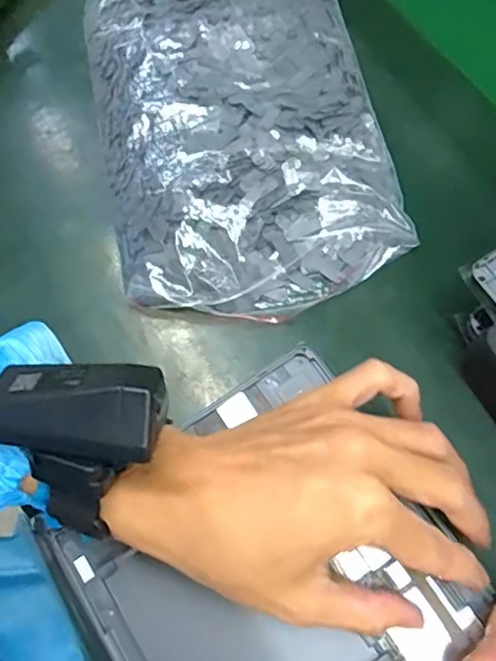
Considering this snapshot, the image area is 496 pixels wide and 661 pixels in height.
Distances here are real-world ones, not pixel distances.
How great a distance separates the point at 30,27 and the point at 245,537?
1.406 ft

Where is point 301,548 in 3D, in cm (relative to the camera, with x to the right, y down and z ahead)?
(2.0, 8.5, 24.0)

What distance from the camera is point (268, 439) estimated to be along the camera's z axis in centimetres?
26.5

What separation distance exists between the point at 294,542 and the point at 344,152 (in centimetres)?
24.7

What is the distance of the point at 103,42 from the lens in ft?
1.38

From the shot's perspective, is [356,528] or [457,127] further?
[457,127]

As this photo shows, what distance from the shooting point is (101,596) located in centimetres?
29.9

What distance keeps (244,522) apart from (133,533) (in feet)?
0.15

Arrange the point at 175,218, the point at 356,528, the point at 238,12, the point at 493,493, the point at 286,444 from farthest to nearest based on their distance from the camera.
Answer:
the point at 238,12 > the point at 175,218 > the point at 493,493 > the point at 286,444 > the point at 356,528

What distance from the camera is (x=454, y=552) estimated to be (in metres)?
0.27

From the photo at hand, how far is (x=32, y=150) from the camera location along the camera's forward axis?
0.42 meters

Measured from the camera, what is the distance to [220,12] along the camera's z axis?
41.5 cm

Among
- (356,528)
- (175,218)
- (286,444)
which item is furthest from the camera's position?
(175,218)

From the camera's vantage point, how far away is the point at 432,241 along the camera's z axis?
379 millimetres

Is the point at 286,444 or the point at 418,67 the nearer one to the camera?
the point at 286,444

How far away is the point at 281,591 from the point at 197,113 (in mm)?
288

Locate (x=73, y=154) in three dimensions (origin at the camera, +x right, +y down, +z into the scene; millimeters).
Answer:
(-122, -123, 409)

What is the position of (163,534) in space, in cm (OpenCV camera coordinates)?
(-3.5, 8.3, 24.8)

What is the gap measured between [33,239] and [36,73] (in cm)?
15.2

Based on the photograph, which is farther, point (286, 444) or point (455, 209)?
point (455, 209)

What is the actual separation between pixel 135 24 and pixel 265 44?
0.10 m

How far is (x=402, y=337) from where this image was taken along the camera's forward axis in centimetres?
36.9

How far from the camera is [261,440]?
266 millimetres
